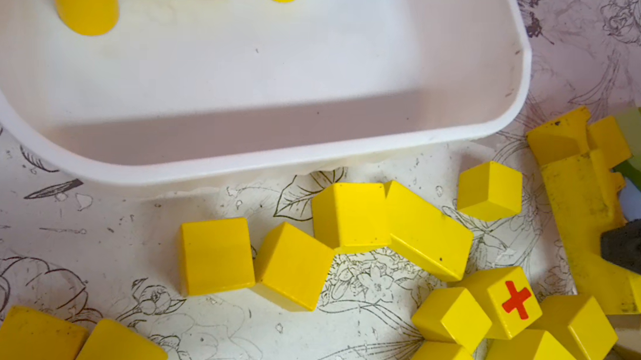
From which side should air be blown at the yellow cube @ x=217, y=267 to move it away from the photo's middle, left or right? Right
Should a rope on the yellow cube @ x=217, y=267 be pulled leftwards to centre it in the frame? No
